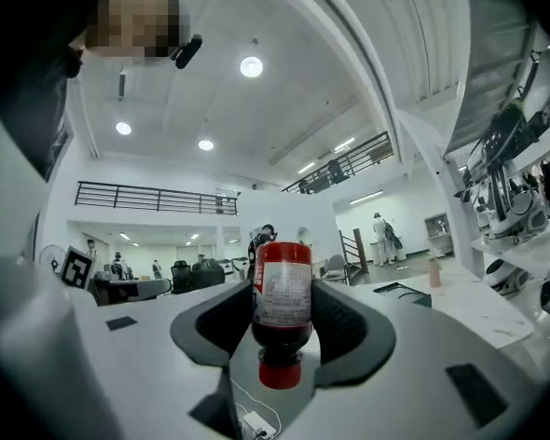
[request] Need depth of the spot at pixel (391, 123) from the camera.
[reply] about 159.1 centimeters
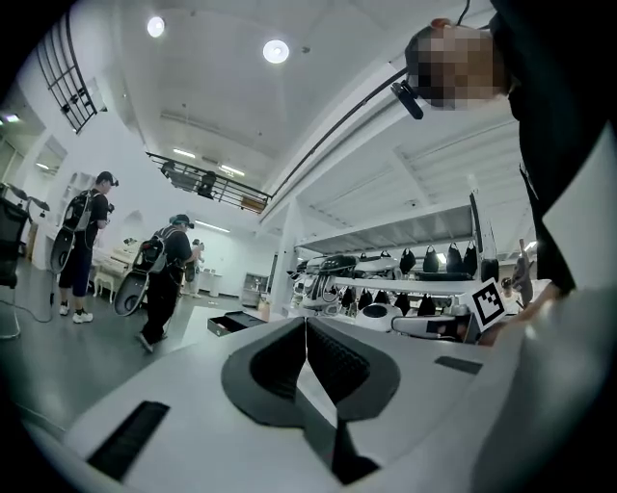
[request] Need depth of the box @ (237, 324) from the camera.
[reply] about 69.2 centimeters
